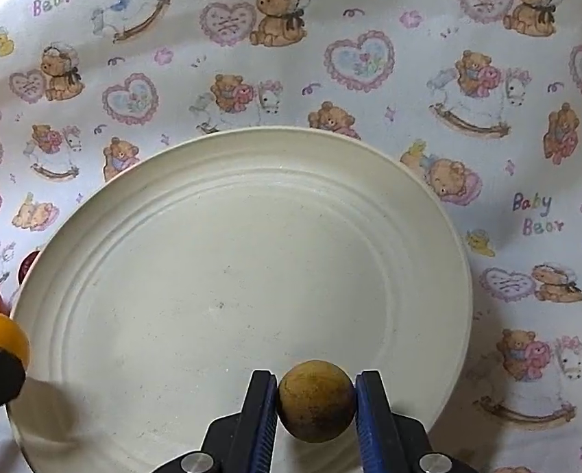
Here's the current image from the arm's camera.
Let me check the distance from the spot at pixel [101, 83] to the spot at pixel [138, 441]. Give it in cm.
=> 19 centimeters.
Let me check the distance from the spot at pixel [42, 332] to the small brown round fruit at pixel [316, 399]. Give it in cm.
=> 14 centimeters.
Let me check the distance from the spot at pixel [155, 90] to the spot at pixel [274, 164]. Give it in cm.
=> 8 centimeters.
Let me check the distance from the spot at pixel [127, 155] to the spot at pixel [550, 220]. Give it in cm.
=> 26 centimeters.
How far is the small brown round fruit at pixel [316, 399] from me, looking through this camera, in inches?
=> 4 inches.
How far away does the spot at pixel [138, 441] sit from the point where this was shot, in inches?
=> 5 inches.
